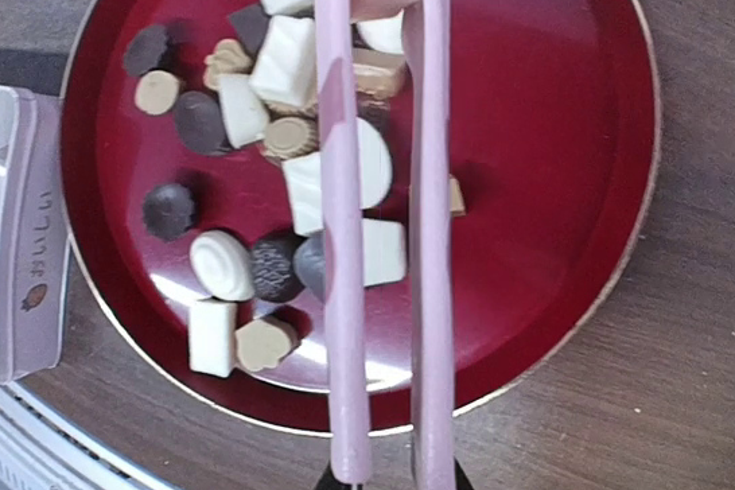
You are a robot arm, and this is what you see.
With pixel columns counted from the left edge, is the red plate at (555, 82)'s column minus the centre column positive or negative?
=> Positive.
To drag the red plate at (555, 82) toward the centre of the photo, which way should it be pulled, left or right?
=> Left.
